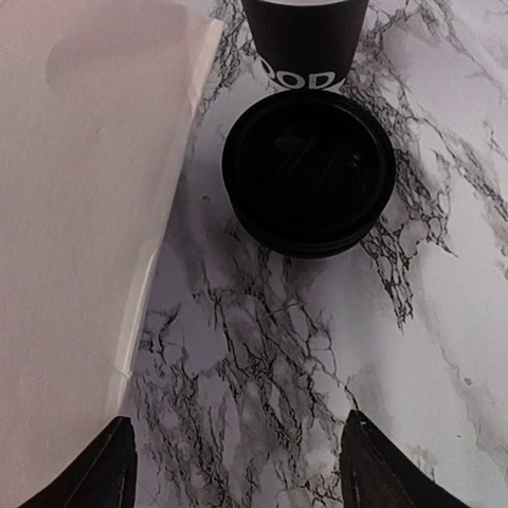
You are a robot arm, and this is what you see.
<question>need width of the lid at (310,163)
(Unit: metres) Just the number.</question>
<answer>0.088</answer>
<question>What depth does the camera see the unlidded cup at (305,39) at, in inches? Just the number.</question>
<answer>7.0</answer>
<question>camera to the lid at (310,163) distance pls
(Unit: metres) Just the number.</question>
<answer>0.195</answer>
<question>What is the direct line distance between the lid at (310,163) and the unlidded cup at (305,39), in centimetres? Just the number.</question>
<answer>7.1</answer>
